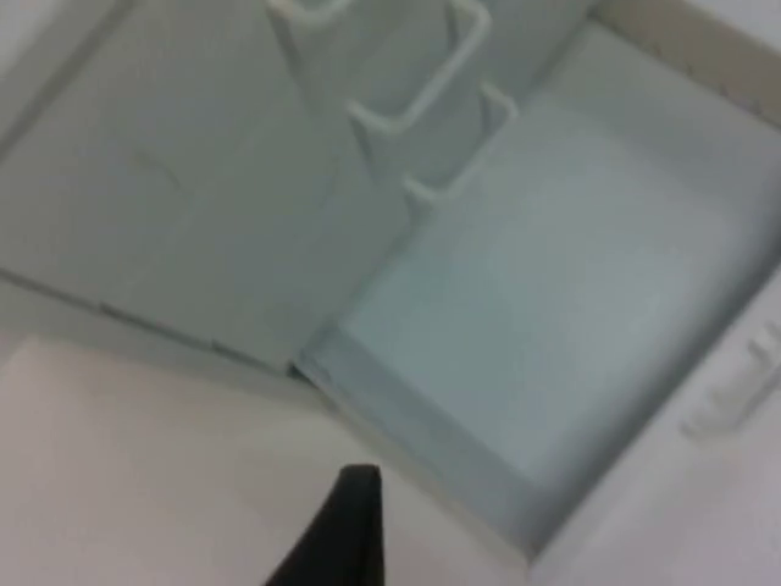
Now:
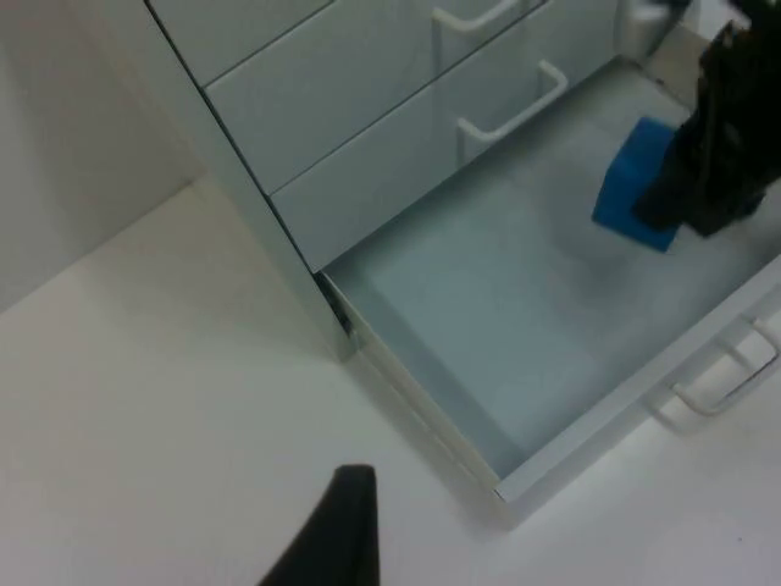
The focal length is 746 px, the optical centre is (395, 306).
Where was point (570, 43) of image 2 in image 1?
[513, 54]
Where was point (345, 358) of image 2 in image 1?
[341, 419]
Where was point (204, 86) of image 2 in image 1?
[108, 309]
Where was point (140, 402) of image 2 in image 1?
[143, 500]
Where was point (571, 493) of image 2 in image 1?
[604, 537]
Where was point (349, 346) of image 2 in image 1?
[341, 408]
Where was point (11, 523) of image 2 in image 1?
out of view
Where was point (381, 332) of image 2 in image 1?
[371, 383]
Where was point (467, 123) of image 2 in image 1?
[416, 184]
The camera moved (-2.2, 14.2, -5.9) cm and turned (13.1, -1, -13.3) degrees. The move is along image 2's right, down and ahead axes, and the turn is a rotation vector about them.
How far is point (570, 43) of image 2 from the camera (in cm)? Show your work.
Match in image 1: (513, 54)
Lens distortion: small
Without the rotation = (513, 54) rotated by (-13.1, 1, 13.3) degrees = (554, 265)
Shift in y = 265 - 43 = 222 px
Pixels from centre = 265 - 306 = -41 px
Depth = (focal length * move down - pixels from centre * move ahead) / shift = (746 * 14.2 - (-41) * (-5.9)) / 222 = (10593.2 - 241.9) / 222 = 10351.3 / 222 = 46.6 cm
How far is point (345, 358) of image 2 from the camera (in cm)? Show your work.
Match in image 1: (341, 419)
Lens distortion: small
Without the rotation = (341, 419) rotated by (-13.1, 1, 13.3) degrees = (305, 586)
Shift in y = 586 - 358 = 228 px
Pixels from centre = 586 - 306 = 280 px
Depth = (focal length * move down - pixels from centre * move ahead) / shift = (746 * 14.2 - 280 * (-5.9)) / 228 = (10593.2 - (-1652)) / 228 = 12245.2 / 228 = 53.7 cm
